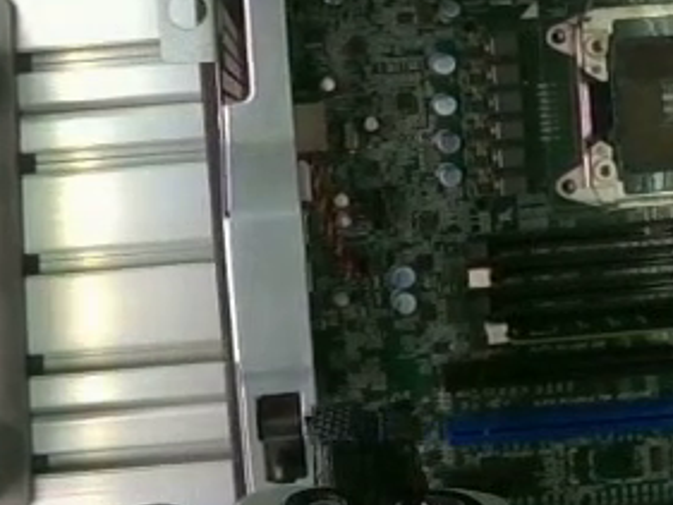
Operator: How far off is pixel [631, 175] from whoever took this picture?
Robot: roughly 35.5cm
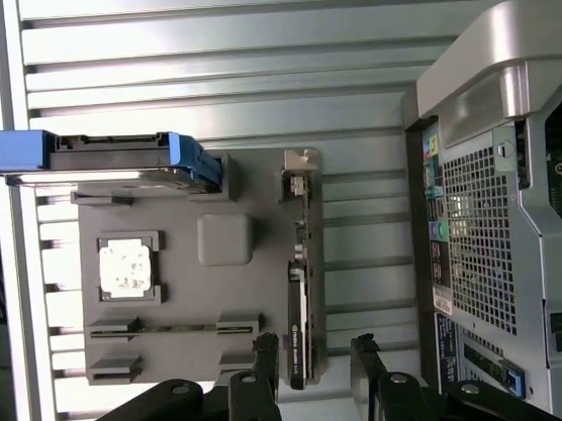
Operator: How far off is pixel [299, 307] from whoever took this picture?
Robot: roughly 28.1cm
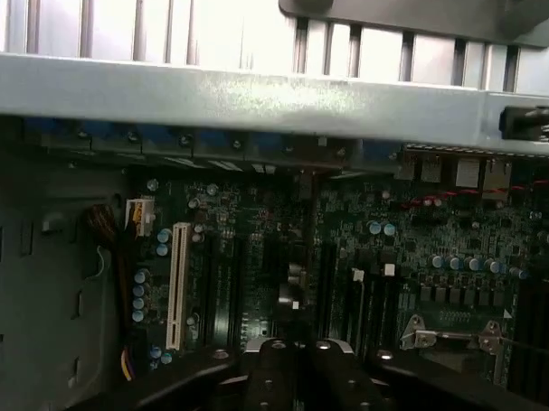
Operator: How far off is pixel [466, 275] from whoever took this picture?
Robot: roughly 25.2cm
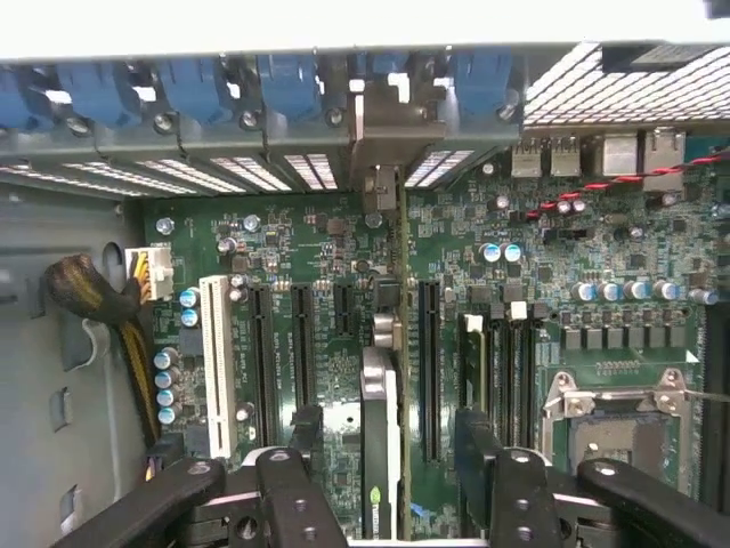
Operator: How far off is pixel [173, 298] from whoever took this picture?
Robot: roughly 21.8cm
